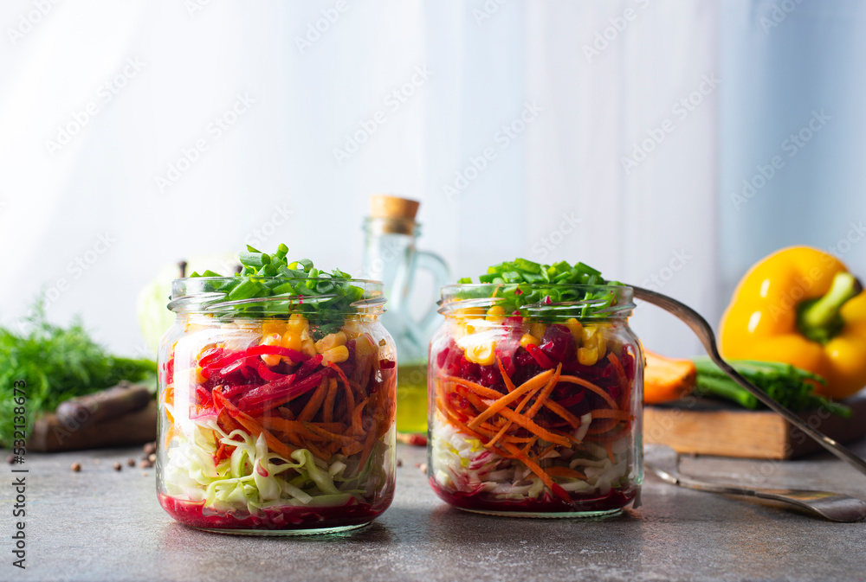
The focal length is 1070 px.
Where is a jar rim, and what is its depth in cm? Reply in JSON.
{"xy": [271, 303], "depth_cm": 42.6}
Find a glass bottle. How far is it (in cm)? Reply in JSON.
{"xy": [399, 293], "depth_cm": 72.3}
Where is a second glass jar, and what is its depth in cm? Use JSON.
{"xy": [535, 402], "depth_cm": 44.6}
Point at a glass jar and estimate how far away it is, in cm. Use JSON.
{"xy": [276, 409], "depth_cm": 41.5}
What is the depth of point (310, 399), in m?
0.42
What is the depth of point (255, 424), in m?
0.42
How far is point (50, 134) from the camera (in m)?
0.97
